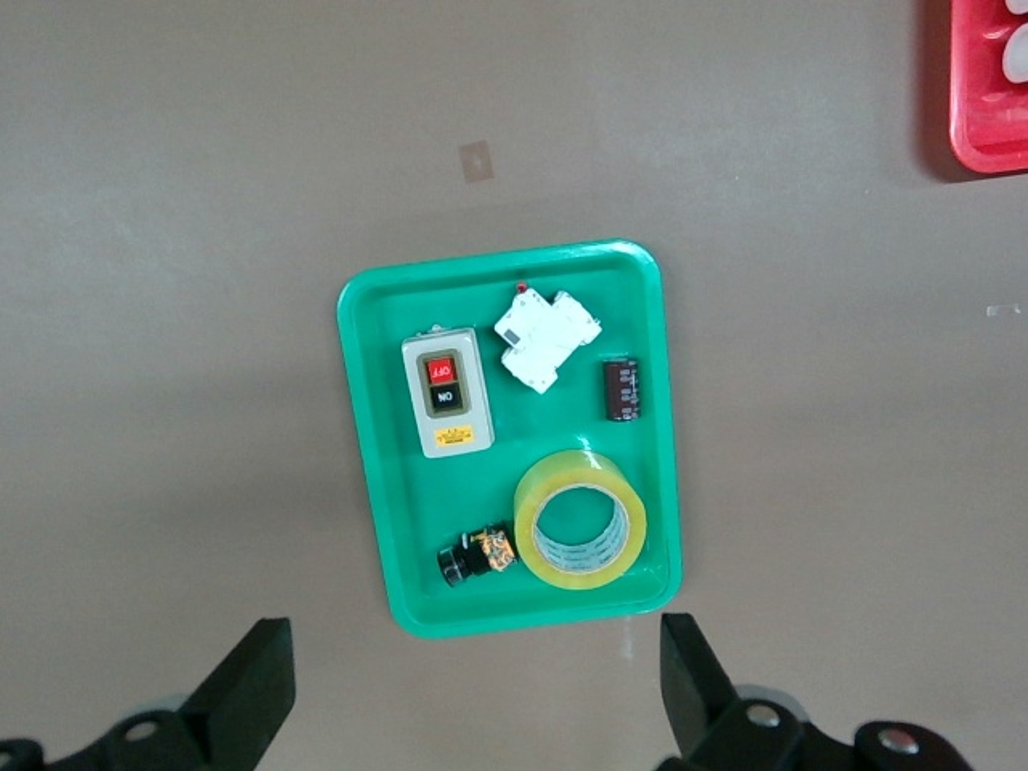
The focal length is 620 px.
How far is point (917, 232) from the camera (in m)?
0.526
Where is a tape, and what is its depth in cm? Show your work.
Pixel: (569, 566)
Endpoints: (579, 450), (579, 588)
Size in pixels = 588 - 450 = 138 px
True size ~ 11.8 cm
Depth = focal length * true size / size in pixels = 620 * 11.8 / 138 = 53.0 cm
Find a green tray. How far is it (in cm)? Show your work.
Pixel: (426, 501)
Endpoints: (493, 253), (538, 623)
Size in pixels = sqrt((538 - 493)**2 + (623 - 253)**2) = 373 px
True size ~ 33.2 cm
Depth = focal length * true size / size in pixels = 620 * 33.2 / 373 = 55.2 cm
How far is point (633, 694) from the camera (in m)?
0.618
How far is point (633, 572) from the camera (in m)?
0.584
